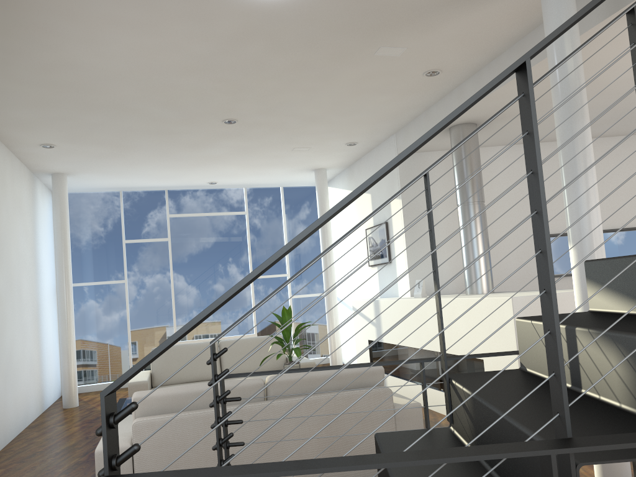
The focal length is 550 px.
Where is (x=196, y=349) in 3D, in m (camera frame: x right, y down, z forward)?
(-1.16, 0.93, 5.25)

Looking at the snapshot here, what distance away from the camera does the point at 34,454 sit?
383cm

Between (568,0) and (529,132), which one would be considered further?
(568,0)

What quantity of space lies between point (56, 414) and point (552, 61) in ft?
16.7

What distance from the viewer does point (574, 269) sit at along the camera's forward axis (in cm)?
253

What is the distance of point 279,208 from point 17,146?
3412mm

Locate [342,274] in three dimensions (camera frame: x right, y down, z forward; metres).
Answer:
(0.31, 0.27, 6.99)

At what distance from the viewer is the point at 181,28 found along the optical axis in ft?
9.51

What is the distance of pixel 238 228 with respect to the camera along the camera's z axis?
7.24 m

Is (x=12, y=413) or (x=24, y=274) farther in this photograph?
(x=24, y=274)

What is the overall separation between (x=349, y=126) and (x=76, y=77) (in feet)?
7.60

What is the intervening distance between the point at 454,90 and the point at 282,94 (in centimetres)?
130

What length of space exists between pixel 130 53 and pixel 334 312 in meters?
3.93

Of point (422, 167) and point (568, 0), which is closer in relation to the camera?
point (568, 0)

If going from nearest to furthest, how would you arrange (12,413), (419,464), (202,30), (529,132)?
1. (419,464)
2. (529,132)
3. (202,30)
4. (12,413)

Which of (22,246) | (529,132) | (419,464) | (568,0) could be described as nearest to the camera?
(419,464)

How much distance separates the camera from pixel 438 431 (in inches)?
68.2

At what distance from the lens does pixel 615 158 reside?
205 inches

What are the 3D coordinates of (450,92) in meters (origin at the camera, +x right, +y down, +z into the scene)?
(1.02, -1.23, 4.22)

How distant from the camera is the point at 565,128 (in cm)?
254

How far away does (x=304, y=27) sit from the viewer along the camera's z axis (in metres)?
3.00

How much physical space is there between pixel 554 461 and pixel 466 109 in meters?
0.57

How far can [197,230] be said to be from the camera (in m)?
7.09
